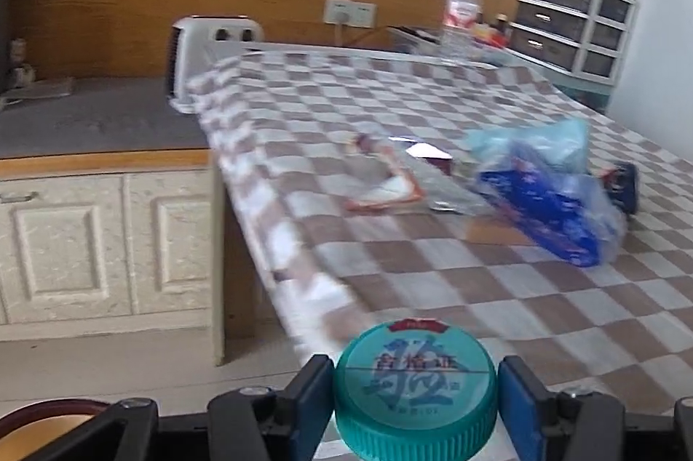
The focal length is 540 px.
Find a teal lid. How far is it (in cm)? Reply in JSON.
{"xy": [415, 395], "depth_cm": 13.3}
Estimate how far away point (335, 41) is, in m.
1.70
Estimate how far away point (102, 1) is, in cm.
128.7
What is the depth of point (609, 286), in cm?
38.4
